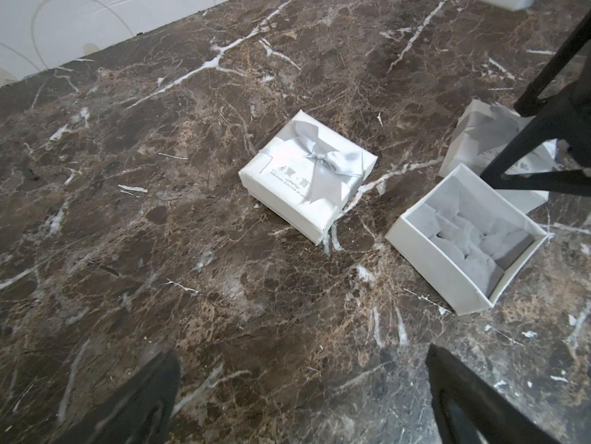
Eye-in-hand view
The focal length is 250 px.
Operator: Any idea how far the point at (341,112) is from the grey bow near (329,178) (inches)? Return JSON.
Robot: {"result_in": 4.5}
Operator: Please tell me the depth of the grey bow near (329,178) as seen from the camera. Give it in inches. Return JSON.
Robot: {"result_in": 6.8}
Operator: How far away from the viewer does the point at (341,112) sit (inches)? Return JSON.
Robot: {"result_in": 9.9}
Operator: i need the depth for the point at (30,322)
Give it in inches. Return JSON.
Robot: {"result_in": 6.8}
Operator: Give me the range from the camera to the point at (58,75). Give it in inches. Return JSON.
Robot: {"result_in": 10.7}
Operator: What's the depth to the point at (53,373) (inches)? Return JSON.
Robot: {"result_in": 6.3}
Operator: Distance from camera: which is greater, the point at (545,161) or the point at (172,46)? Return JSON.
Robot: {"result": "point at (172,46)"}
Operator: How far does the point at (553,138) lie from the point of view of this shot (inches)? Return JSON.
Robot: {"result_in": 5.2}
